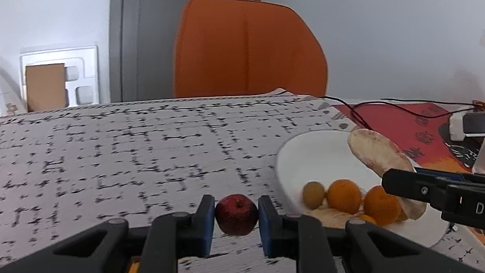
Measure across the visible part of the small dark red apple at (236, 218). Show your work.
True size ≈ 1.9 cm
Edge pixels: (236, 194), (236, 235)
Apparent size = 235 - 194 = 41 px
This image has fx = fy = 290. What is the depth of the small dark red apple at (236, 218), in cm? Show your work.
Depth = focal length × true size / apparent size = 290 × 1.9 / 41 = 13.4 cm
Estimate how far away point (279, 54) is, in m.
0.828
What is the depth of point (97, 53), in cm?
146.4
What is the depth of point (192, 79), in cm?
65.3
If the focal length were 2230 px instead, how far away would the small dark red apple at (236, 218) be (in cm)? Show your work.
Depth = focal length × true size / apparent size = 2230 × 1.9 / 41 = 103.3 cm
